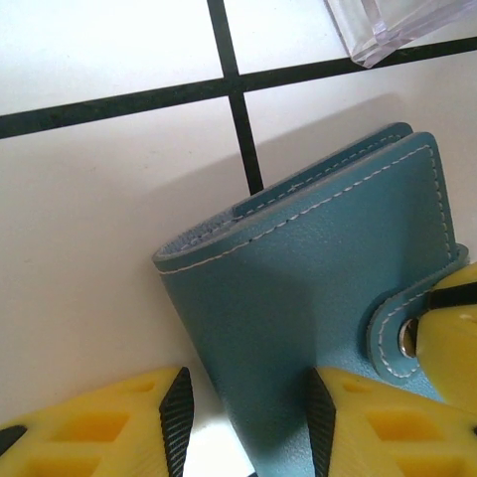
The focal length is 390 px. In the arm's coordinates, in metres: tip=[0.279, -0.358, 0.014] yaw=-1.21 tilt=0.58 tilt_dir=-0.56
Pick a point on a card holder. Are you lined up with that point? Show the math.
Card holder: at (309, 273)
Going straight down, the gripper lands at: (248, 383)
Error right in the picture ≈ 0.010 m
Error up in the picture ≈ 0.028 m
Picture right, in the arm's axes = (cos(yaw), sin(yaw)) = (cos(-1.21), sin(-1.21)) = (0.353, -0.936)
Picture up, in the arm's axes = (-sin(yaw), cos(yaw)) = (0.936, 0.353)
Move = error right × picture right + error up × picture up = 0.010 × (0.353, -0.936) + 0.028 × (0.936, 0.353) = (0.030, 0.001) m
Goal = tip + move = (0.279, -0.358) + (0.030, 0.001) = (0.309, -0.357) m
Length of the move = √(0.030² + 0.001²) = 0.030 m
Lined up (within 0.02 m)? 0.030 ≥ 0.02, so no
